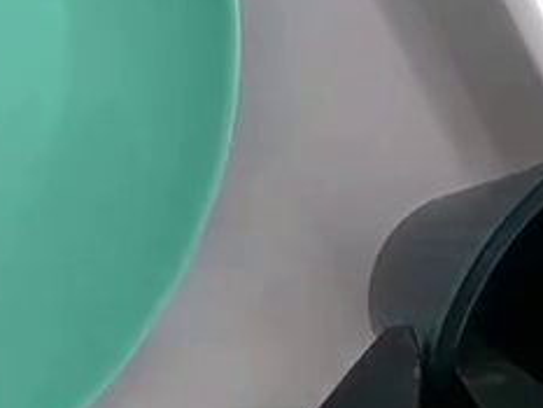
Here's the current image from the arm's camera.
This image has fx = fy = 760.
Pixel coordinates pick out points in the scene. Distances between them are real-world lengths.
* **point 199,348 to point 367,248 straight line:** 2.1 inches
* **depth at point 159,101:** 7.8 inches
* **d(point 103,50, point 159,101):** 0.8 inches
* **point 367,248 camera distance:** 8.4 inches
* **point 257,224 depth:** 8.2 inches
